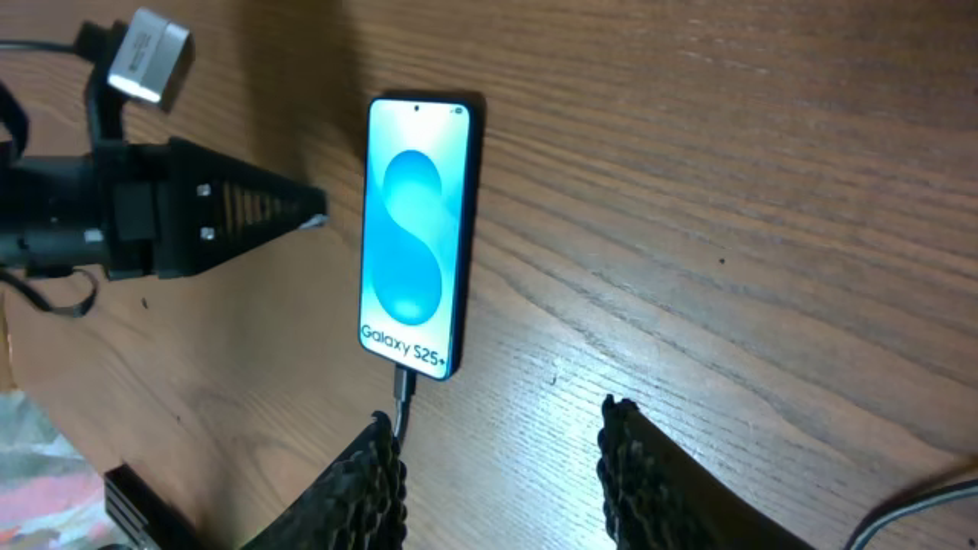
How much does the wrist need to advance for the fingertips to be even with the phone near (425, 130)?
202 millimeters

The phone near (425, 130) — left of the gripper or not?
yes

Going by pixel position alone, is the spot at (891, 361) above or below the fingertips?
above

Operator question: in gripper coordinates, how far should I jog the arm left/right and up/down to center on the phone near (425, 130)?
left by 33 millimeters; up by 30 millimeters

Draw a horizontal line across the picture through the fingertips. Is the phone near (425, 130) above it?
yes

